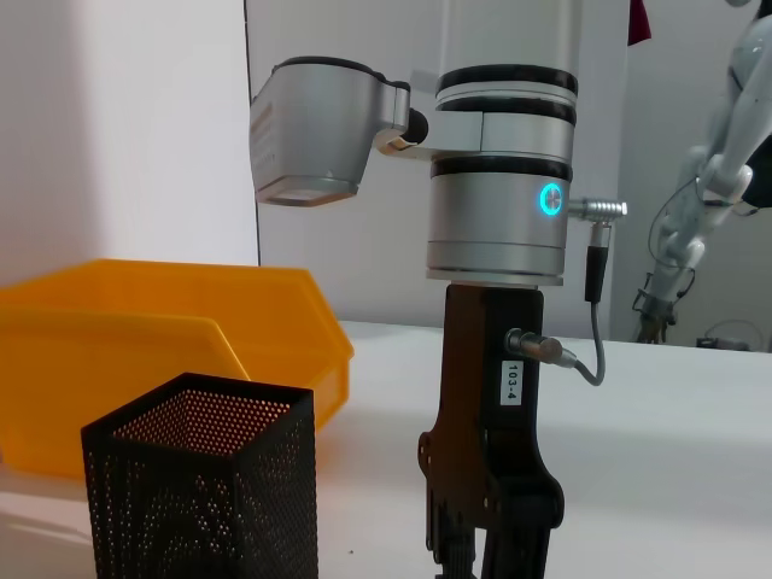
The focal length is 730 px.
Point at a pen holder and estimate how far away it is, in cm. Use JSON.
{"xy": [199, 495], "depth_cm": 28.3}
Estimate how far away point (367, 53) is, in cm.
79.4
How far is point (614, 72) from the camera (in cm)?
74.2
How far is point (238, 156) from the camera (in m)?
0.817
